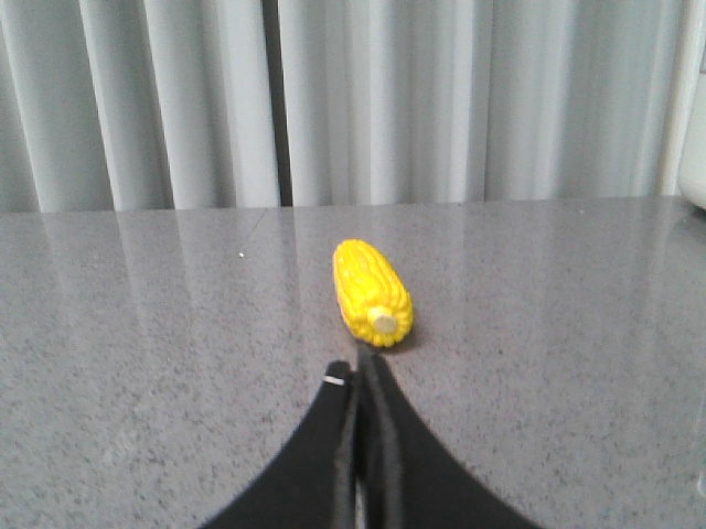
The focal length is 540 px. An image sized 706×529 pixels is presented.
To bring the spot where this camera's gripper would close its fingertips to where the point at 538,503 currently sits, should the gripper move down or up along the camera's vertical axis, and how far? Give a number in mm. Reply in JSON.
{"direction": "down", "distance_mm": 84}

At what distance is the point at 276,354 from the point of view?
1.265 ft

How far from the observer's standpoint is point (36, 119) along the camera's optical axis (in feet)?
2.430

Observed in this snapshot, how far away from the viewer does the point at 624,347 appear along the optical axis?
14.88 inches

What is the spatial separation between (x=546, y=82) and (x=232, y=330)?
0.532 m

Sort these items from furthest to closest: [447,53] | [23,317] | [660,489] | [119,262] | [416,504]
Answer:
[447,53], [119,262], [23,317], [660,489], [416,504]

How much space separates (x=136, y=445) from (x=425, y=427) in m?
0.261

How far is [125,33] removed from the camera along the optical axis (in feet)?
2.367

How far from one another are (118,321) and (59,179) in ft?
1.411

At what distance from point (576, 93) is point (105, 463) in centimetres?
68.5

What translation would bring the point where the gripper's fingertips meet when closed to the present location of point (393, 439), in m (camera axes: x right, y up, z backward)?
(0.004, 0.004, 0.036)

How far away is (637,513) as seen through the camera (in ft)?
0.802

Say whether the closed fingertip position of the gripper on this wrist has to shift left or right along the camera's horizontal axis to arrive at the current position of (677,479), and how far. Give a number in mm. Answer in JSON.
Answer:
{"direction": "right", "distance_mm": 154}

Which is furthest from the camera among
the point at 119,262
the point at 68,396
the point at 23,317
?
the point at 119,262

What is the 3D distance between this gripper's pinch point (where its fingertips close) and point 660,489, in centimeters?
21.5

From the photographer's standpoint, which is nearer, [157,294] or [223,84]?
[157,294]

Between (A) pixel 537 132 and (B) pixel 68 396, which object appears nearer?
(B) pixel 68 396

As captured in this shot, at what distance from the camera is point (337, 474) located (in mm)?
73

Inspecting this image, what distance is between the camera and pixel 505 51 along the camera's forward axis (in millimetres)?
712

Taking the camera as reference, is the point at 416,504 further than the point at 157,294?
No

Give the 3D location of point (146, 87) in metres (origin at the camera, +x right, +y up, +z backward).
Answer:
(-0.279, 0.225, -0.751)

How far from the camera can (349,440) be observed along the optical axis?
0.268 ft

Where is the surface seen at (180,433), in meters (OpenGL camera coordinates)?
(-0.095, -0.102, -0.307)

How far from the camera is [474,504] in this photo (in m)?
0.065

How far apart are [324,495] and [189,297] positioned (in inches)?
17.37

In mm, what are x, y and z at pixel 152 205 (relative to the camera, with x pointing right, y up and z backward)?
(-289, 68, -802)

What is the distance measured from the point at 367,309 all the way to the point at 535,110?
1.589ft
